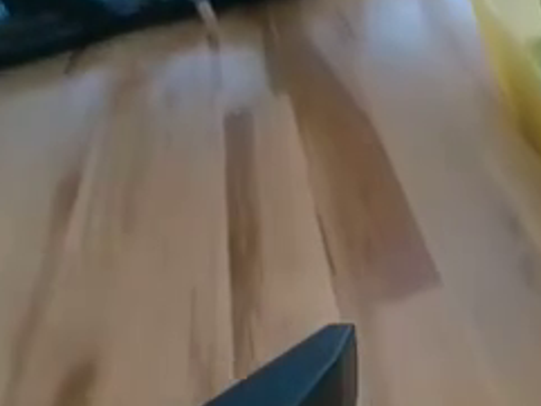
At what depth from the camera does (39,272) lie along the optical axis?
40.1 centimetres

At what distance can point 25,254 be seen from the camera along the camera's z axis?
0.421 meters

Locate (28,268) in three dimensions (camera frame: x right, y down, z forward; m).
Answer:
(-0.118, 0.034, 0.409)

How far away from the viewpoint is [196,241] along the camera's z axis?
37.6 cm

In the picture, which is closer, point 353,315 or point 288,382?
point 288,382

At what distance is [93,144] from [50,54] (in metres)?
0.229

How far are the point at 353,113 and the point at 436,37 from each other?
0.106 metres

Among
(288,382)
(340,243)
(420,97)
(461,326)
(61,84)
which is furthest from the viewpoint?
(61,84)

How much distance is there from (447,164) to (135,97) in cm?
28.2

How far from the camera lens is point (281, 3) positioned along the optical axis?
650mm

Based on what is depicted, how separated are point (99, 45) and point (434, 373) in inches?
20.75

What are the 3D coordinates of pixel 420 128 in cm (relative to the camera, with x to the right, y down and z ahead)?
(8.2, -4.1, 39.4)

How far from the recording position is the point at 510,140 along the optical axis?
35.6 cm

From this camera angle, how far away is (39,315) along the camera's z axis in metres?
0.367

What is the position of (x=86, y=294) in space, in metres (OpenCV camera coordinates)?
(-0.082, 0.043, 0.368)

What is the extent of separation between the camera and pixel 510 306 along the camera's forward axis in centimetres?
26.2

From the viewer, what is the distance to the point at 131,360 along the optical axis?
31.6 centimetres

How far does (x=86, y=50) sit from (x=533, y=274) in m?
0.520

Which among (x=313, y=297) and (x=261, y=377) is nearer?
(x=261, y=377)

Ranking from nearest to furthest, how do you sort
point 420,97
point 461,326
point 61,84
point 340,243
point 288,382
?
point 288,382
point 461,326
point 340,243
point 420,97
point 61,84

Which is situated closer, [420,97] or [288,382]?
[288,382]

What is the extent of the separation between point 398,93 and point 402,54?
5.7 cm

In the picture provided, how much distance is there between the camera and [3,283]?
1.325 feet
